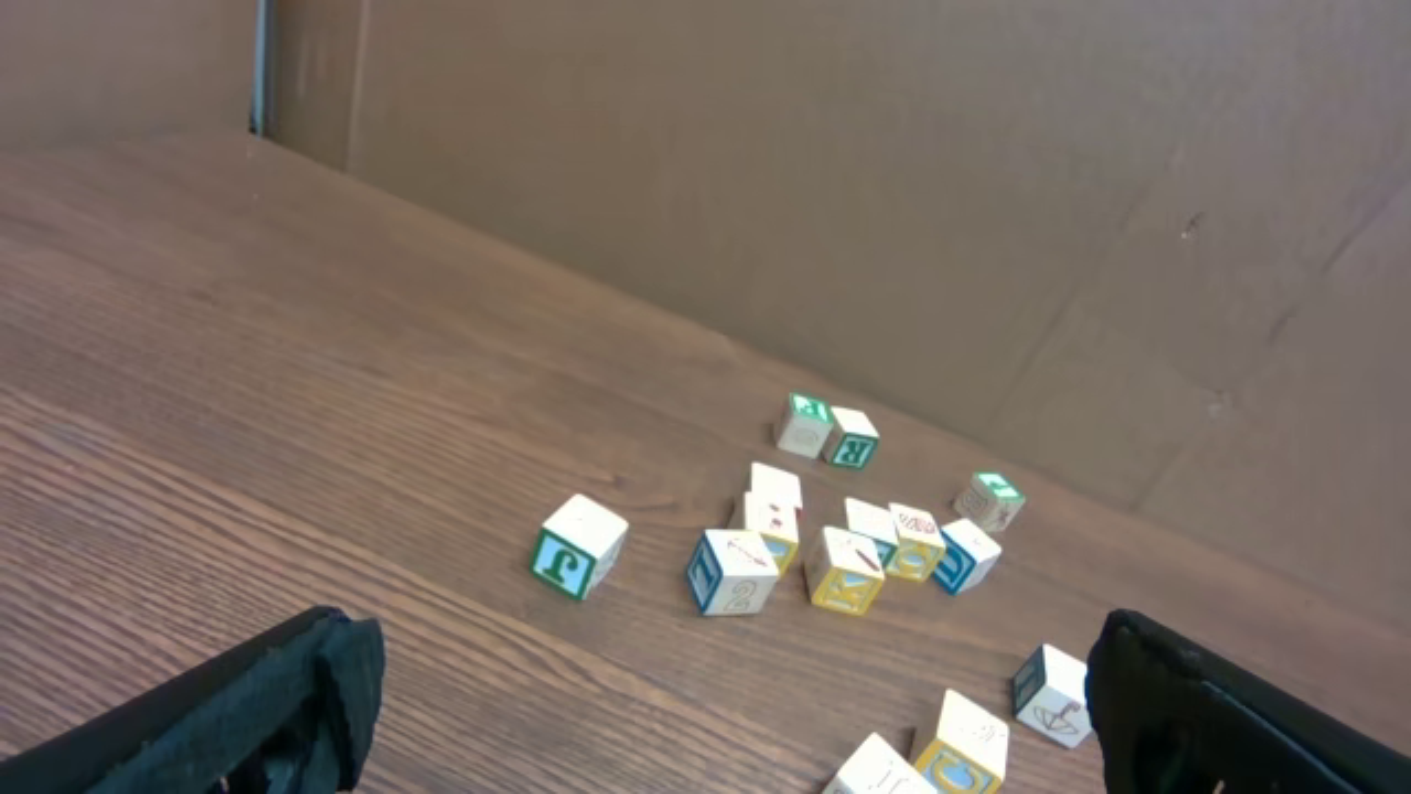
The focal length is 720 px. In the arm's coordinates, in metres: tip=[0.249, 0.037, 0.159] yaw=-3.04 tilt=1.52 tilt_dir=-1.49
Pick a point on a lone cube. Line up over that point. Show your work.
Lone cube: pixel (578, 543)
Where the gripper would land: below the image
Offset right in the image: about -0.007 m
Offset up in the image: about 0.172 m
Image right, in the arm's axes = (cos(yaw), sin(yaw)) = (cos(-3.04), sin(-3.04)) = (-0.995, -0.101)
Image up, in the arm's axes = (-sin(yaw), cos(yaw)) = (0.101, -0.995)
Move = offset right * image right + offset up * image up = -0.007 * (-0.995, -0.101) + 0.172 * (0.101, -0.995) = (0.024, -0.170) m
New position = tip + move = (0.249, 0.037) + (0.024, -0.170) = (0.273, -0.133) m
Length of the move = sqrt(0.024^2 + (-0.170)^2) = 0.172 m
Lined up before the move (within 0.02 m)? 0.172 >= 0.02, so no
